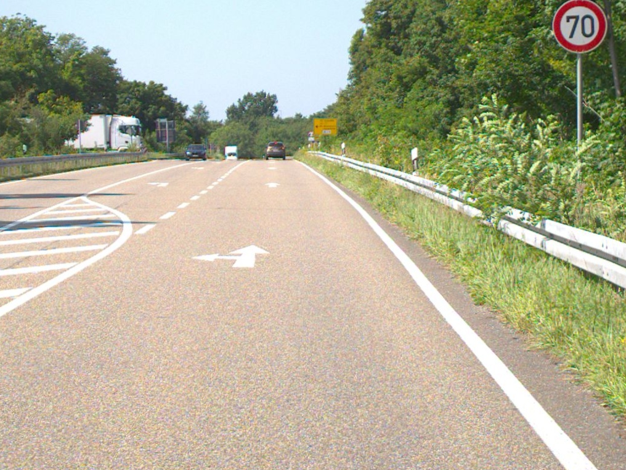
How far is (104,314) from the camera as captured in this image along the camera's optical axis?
18.1 m

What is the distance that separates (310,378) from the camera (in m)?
13.5

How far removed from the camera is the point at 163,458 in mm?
10142

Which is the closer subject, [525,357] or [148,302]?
[525,357]

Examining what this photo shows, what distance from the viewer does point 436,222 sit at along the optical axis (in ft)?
103

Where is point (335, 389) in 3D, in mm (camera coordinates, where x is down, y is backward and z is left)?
(926, -12800, -136)

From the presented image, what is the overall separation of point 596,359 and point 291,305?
20.2 ft

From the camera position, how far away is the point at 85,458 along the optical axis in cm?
1015

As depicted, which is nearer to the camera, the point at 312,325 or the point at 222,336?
the point at 222,336

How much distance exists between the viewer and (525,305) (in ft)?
56.9

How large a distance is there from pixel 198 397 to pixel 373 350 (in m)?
2.93

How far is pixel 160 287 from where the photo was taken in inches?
846

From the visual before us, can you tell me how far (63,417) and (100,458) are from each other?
4.91 feet

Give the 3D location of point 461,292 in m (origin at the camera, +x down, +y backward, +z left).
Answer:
(0.56, -20.74, -1.45)

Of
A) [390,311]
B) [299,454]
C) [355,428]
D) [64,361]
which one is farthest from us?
[390,311]

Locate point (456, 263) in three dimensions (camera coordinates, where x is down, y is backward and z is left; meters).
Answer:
(0.33, -25.37, -1.73)

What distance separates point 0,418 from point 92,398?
90cm

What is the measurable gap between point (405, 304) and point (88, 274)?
5.22 metres

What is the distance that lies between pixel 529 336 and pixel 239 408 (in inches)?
189

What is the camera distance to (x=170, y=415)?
38.2ft

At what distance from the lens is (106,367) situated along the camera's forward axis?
13934 mm

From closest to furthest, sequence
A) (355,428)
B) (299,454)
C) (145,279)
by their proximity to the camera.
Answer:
1. (299,454)
2. (355,428)
3. (145,279)

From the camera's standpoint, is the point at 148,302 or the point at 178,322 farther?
the point at 148,302
